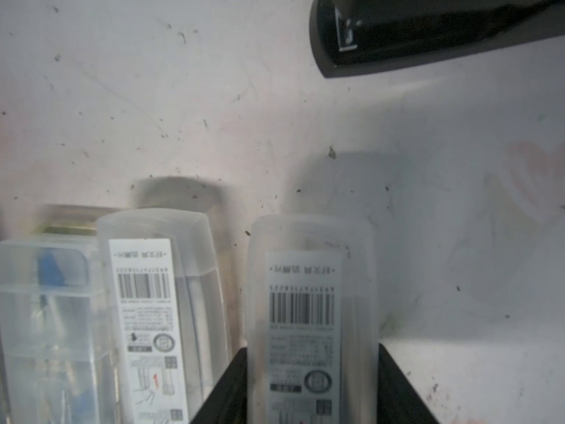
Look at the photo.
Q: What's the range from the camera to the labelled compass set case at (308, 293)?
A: around 6.7 cm
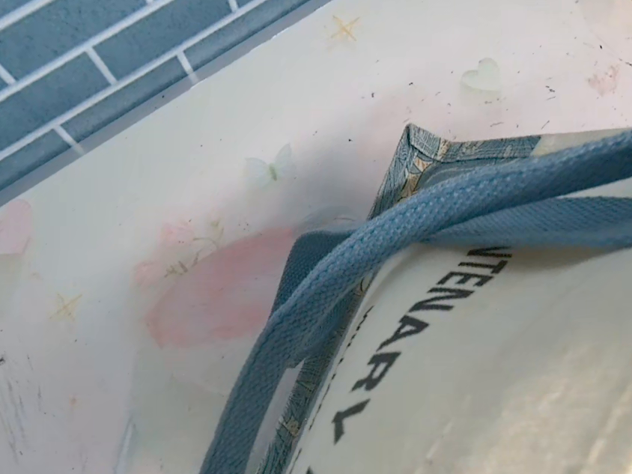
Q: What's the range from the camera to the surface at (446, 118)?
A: around 44.9 cm
